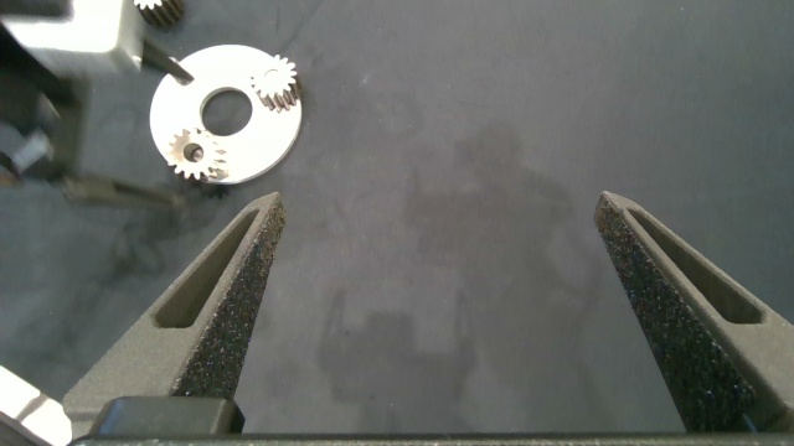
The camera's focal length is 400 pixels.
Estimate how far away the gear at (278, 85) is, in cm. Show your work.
Physical size ≈ 4.1 cm
Opposite edges: (261, 101), (295, 71)
Size in pixels = √((295 - 261)² + (101 - 71)²) = 45 px
Depth = focal length · physical size / size in pixels = 400 · 4.1 / 45 = 36.4 cm
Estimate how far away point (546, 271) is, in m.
0.36
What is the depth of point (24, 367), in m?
0.34
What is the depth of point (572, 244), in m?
0.36
